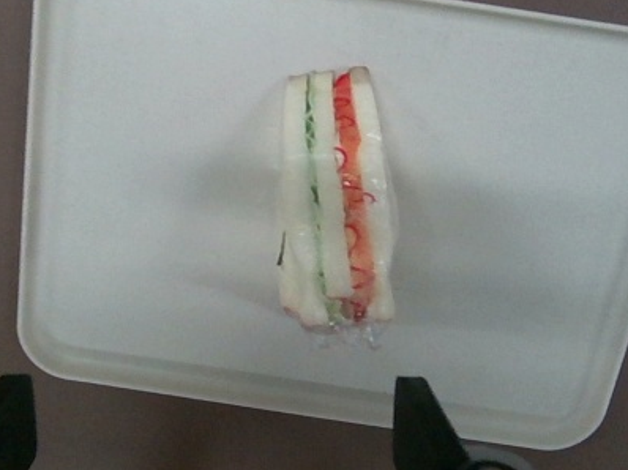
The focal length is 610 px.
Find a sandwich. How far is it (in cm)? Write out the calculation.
Location: (335, 196)
Opposite edges: (280, 197), (392, 197)
Apparent size = 392 − 280 = 112 px
Real size ≈ 5.6 cm
Depth = focal length × real size ÷ apparent size = 610 × 5.6 ÷ 112 = 30.5 cm
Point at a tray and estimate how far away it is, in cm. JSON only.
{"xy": [150, 117], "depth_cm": 36.3}
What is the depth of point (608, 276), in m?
0.37
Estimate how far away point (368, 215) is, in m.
0.30
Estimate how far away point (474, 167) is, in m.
0.36
